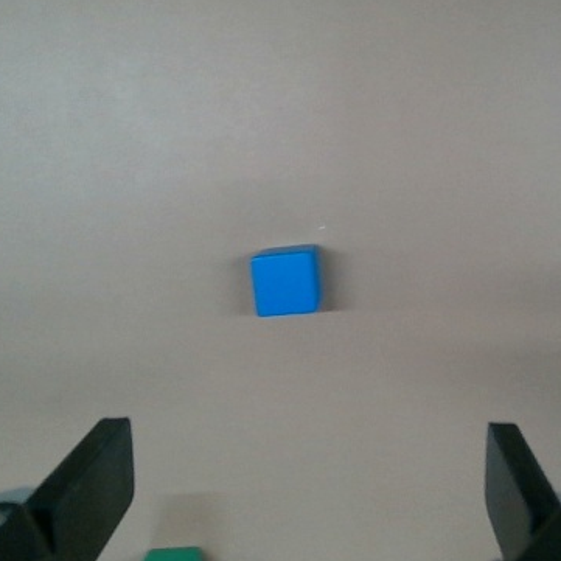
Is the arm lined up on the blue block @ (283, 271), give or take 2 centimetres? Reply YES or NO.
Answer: NO
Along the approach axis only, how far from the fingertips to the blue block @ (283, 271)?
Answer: about 0.318 metres
